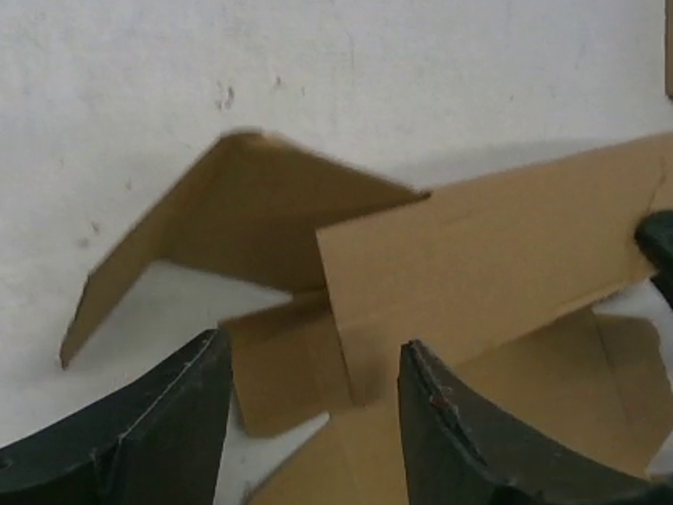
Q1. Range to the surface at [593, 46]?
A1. 0.409 m, roughly.

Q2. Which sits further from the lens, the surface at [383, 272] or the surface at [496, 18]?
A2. The surface at [496, 18] is farther.

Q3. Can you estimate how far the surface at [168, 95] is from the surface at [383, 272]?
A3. The distance is about 0.127 m.

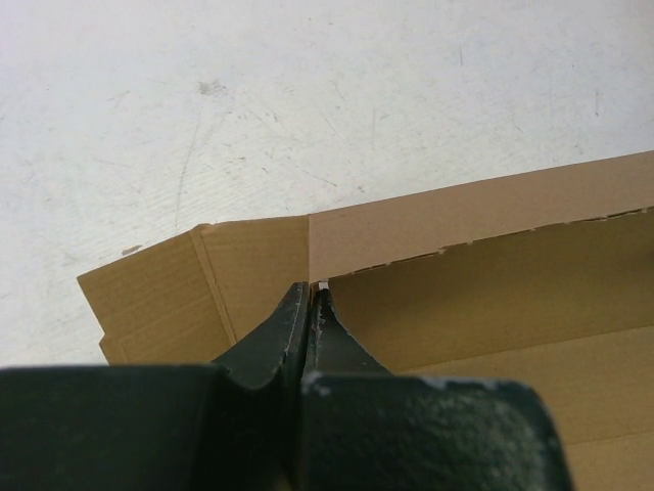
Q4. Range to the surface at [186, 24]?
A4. 0.315 m, roughly.

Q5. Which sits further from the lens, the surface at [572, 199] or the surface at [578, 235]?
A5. The surface at [578, 235] is farther.

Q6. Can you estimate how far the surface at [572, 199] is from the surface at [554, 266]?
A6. The distance is about 0.062 m.

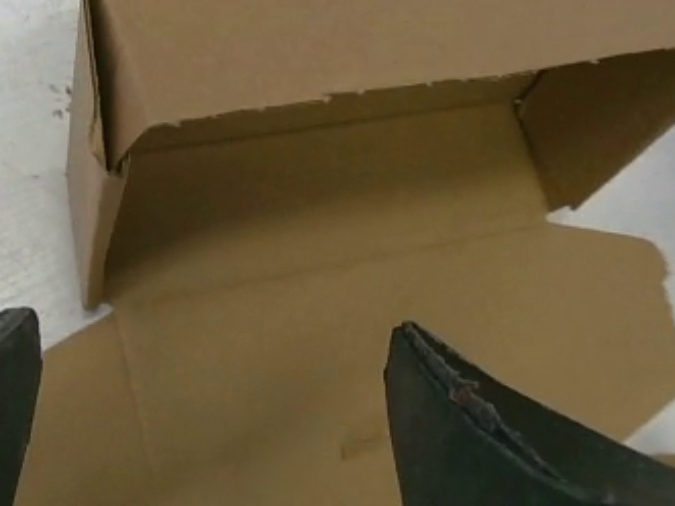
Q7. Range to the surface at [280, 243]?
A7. 0.275 m, roughly.

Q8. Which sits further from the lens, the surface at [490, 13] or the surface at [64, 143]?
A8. The surface at [64, 143] is farther.

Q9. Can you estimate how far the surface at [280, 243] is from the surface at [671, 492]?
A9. The distance is about 0.206 m.

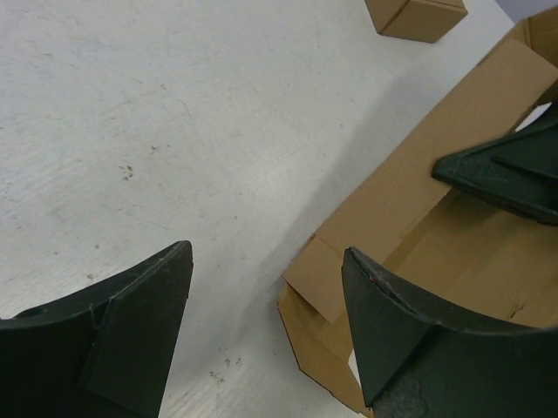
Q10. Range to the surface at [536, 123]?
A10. 0.218 m, roughly.

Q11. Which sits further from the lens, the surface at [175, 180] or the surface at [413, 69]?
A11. The surface at [413, 69] is farther.

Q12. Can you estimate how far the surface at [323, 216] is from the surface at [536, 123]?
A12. The distance is about 0.159 m.

